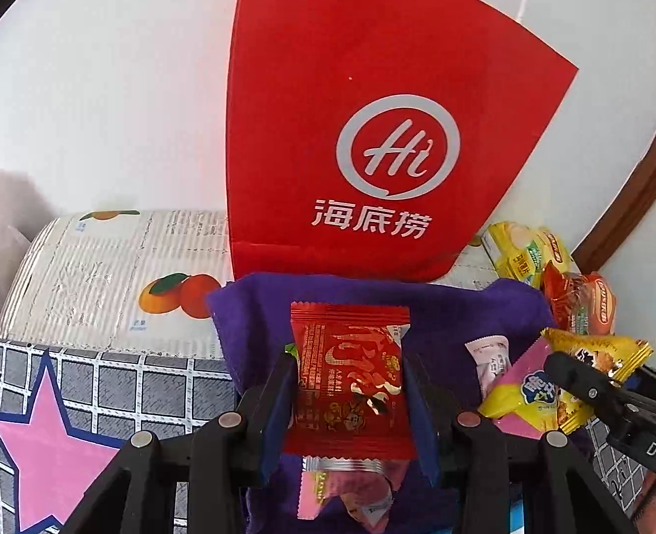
- Depth of pixel (524,465) from the viewer in cm? Tell me briefly.
- Depth: 5.5 centimeters.
- Work out how far pixel (308,336) is from the camera's viewpoint. [cm] Tell me briefly.
- 12.3 centimeters, roughly.
- What's the as-the-crow-flies distance from pixel (461,49) to pixel (577,343) in cm? Answer in a sentence.
- It comes to 19.3 centimeters.
- Give me the difference in range between pixel (240,241) and pixel (461,49), the first being farther. [cm] Tell me briefly.
- Close to 11.7 centimeters.
- Distance of pixel (366,451) from the lens in cm? Tell me briefly.
- 9.3 centimeters.
